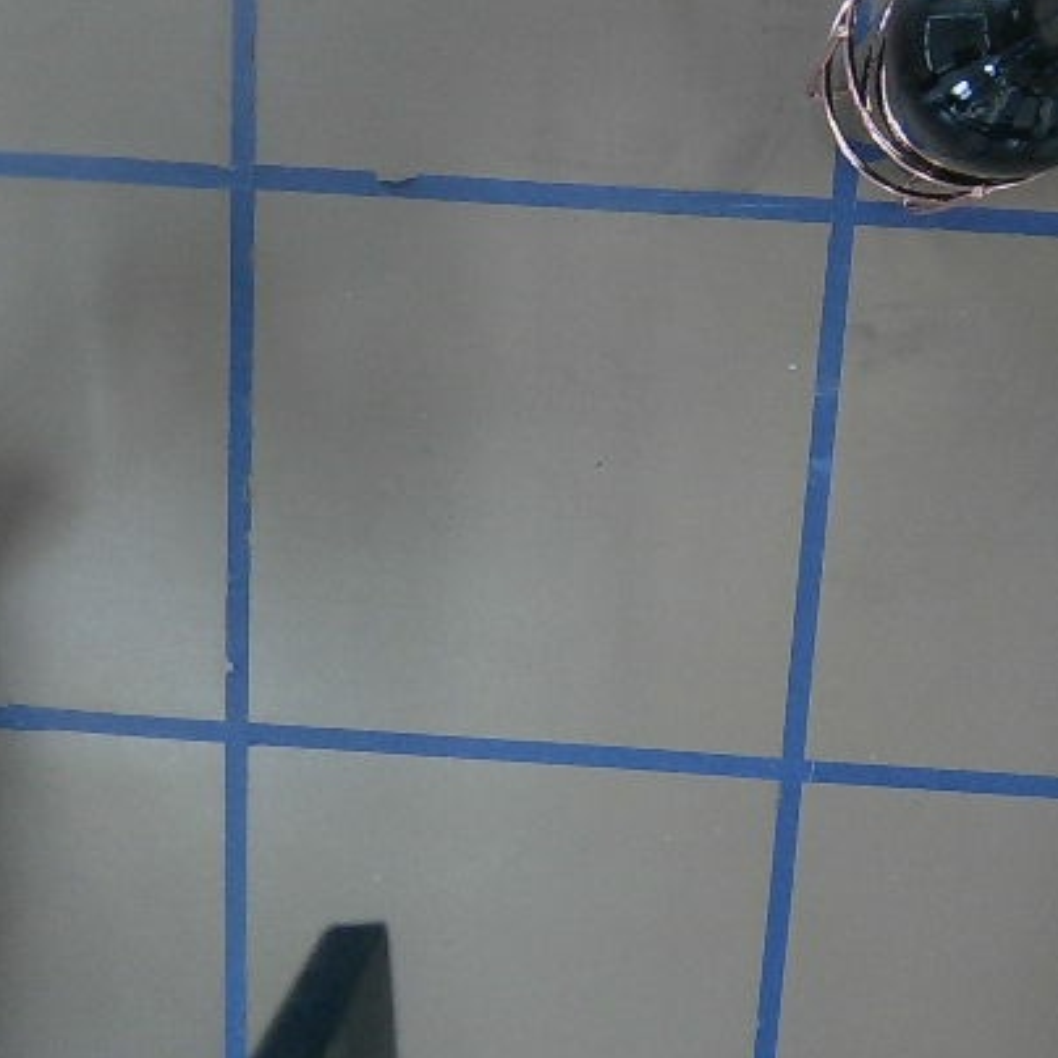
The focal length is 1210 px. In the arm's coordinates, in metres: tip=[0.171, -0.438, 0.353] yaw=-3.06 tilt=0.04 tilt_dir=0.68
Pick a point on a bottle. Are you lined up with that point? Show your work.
Bottle: pixel (1027, 22)
Going straight down, the gripper lands at: (722, 534)
Gap right in the picture ≈ 0.071 m
Gap up in the picture ≈ 0.154 m
Picture right, in the arm's axes = (cos(yaw), sin(yaw)) = (cos(-3.06), sin(-3.06)) = (-0.997, -0.082)
Picture up, in the arm's axes = (-sin(yaw), cos(yaw)) = (0.082, -0.997)
Move = gap right · picture right + gap up · picture up = 0.071 · (-0.997, -0.082) + 0.154 · (0.082, -0.997) = (-0.058, -0.159) m
New position = tip + move = (0.171, -0.438) + (-0.058, -0.159) = (0.113, -0.597) m
Length of the move = √((-0.058)² + (-0.159)²) = 0.169 m
Lined up (within 0.02 m)? 0.169 ≥ 0.02, so no
